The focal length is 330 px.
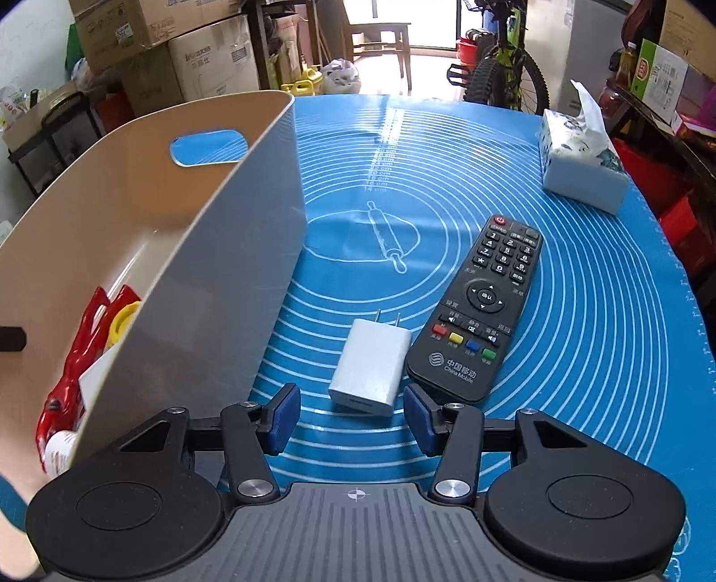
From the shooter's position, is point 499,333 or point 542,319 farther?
point 542,319

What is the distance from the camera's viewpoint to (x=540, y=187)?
29.4 cm

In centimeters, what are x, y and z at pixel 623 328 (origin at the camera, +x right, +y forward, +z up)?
(20.3, 19.5, -1.0)

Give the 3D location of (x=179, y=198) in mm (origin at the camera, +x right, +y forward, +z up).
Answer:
(-166, 270, 110)

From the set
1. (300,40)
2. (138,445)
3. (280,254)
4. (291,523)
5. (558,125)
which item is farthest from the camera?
(300,40)

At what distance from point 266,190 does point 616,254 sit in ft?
0.971

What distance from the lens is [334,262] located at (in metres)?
0.250

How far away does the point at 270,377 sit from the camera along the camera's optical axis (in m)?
0.201

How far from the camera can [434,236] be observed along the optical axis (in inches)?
10.17

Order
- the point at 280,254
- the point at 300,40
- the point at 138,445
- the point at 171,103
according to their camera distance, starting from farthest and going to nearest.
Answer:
the point at 300,40 > the point at 171,103 > the point at 280,254 > the point at 138,445

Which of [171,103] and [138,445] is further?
[171,103]

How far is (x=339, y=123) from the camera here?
15.51 inches

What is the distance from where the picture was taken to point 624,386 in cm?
17.1

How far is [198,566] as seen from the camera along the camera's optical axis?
0.036 meters

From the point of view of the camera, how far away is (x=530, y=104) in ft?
3.624

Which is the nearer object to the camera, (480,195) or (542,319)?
(542,319)

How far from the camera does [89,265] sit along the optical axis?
22.6 cm

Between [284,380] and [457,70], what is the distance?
1043mm

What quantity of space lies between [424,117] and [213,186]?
0.981ft

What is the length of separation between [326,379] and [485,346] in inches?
3.71

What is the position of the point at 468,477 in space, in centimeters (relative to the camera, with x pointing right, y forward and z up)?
(2.3, 6.1, -3.4)

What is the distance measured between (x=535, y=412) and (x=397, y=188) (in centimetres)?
25.9

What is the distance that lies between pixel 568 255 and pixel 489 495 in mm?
255
